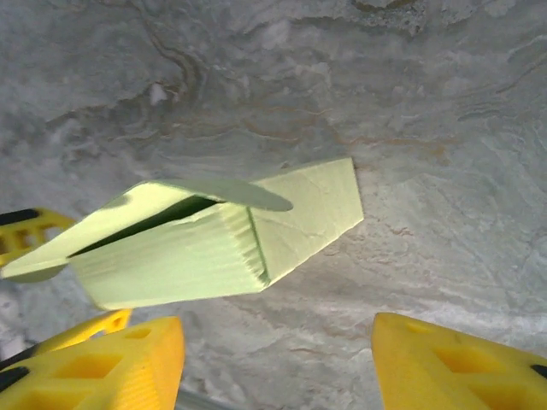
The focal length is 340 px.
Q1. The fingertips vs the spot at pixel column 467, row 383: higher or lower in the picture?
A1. higher

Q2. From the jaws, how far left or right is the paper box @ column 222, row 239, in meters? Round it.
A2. 0.02 meters to the left

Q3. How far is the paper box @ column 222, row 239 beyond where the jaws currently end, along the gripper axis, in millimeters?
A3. 39 millimeters

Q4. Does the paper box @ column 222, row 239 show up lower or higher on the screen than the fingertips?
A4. higher

